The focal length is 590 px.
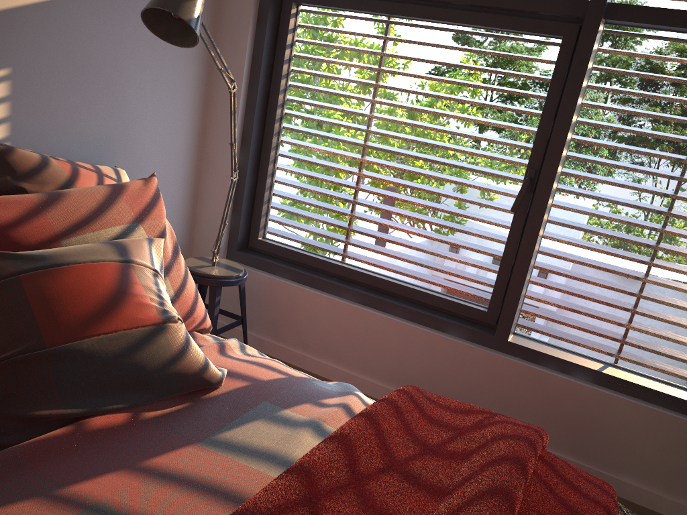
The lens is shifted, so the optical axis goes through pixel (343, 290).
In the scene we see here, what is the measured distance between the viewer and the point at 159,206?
205 cm

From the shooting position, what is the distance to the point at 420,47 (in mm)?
2654

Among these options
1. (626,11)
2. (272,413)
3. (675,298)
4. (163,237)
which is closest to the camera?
(272,413)

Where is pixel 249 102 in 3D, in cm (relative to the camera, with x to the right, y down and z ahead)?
(-47, -93, 296)

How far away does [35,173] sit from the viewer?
192 cm

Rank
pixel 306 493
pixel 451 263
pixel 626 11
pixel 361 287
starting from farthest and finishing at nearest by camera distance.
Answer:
pixel 361 287, pixel 451 263, pixel 626 11, pixel 306 493

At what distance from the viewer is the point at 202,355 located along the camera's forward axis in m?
1.60

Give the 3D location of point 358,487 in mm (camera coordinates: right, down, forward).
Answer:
(31, 402, 1211)

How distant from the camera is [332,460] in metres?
1.23

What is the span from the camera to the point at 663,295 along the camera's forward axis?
2411 mm

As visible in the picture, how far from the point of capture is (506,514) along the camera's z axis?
1.14 m

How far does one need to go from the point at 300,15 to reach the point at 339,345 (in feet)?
5.31

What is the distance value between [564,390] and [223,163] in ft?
6.42

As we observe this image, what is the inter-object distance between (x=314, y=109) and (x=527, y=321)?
145cm

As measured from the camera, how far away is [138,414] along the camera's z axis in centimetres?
145

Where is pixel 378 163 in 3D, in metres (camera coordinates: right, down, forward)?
(0.17, -0.61, 2.85)

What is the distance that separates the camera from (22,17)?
204 cm

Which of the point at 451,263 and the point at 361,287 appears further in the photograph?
the point at 361,287

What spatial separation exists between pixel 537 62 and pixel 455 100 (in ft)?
1.21

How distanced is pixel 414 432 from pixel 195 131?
82.3 inches

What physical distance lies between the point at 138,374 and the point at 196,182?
1.85 meters

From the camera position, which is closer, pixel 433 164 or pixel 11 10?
pixel 11 10

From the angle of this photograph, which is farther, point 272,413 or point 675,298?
point 675,298
